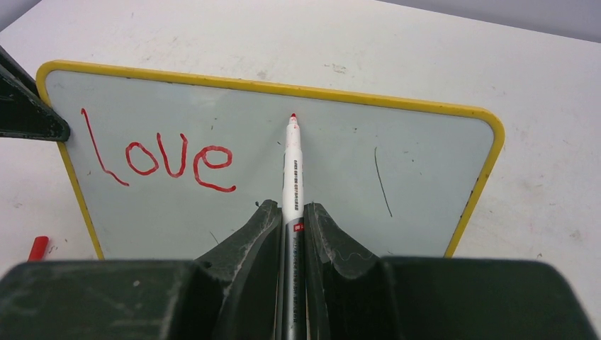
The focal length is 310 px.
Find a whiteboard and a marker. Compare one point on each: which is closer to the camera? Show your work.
Whiteboard: pixel (399, 154), depth ≈ 19.2 cm
Marker: pixel (290, 322), depth ≈ 9.5 cm
Comparison: 9.5 < 19.2
Closer to the camera: marker
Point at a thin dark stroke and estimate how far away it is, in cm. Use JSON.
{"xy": [376, 146], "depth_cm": 19.3}
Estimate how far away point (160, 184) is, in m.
0.233
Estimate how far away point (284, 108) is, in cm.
19.0
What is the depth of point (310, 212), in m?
0.124
